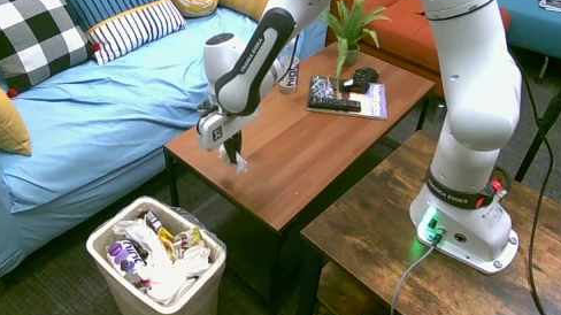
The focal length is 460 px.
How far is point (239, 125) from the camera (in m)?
1.126
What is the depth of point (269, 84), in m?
0.961
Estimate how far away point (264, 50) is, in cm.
85.9
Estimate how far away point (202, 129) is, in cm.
103.7
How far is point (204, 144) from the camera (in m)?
1.049
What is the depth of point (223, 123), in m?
1.080
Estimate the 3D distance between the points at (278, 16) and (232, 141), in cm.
41.0
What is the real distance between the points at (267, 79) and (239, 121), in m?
0.206
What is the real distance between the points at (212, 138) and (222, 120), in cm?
4.9
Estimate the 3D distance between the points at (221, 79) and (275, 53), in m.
0.133
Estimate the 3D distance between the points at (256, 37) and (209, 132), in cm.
29.1
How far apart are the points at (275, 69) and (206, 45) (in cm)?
15.8
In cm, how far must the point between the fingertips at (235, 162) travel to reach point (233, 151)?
4.9
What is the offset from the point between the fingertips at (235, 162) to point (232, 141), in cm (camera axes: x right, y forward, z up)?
-0.4, -4.8, 5.8
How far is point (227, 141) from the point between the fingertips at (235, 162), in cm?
8.7
